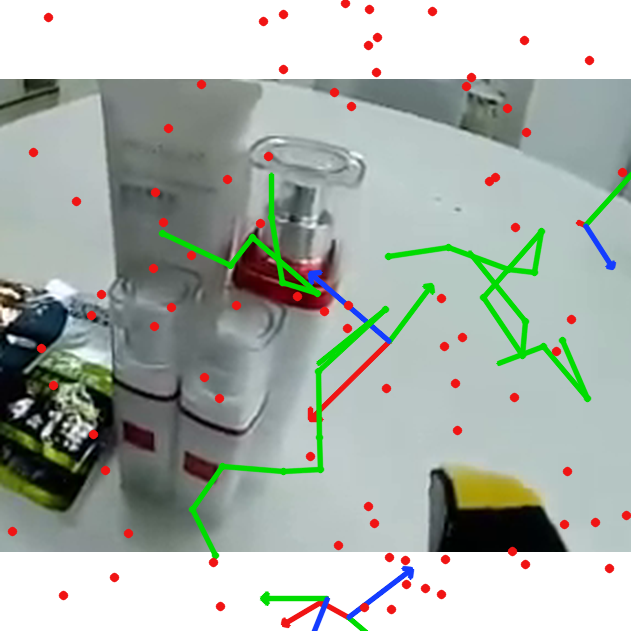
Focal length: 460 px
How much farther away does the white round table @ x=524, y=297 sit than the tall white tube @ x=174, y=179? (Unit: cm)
30.1
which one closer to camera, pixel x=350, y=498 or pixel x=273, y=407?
pixel x=273, y=407
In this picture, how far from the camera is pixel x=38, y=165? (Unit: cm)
47.5
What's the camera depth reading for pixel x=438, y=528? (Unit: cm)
9.3
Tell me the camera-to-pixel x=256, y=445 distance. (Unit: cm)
20.1
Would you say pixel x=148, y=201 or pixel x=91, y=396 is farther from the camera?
pixel x=91, y=396
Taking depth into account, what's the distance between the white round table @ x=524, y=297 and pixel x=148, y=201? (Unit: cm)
40.8
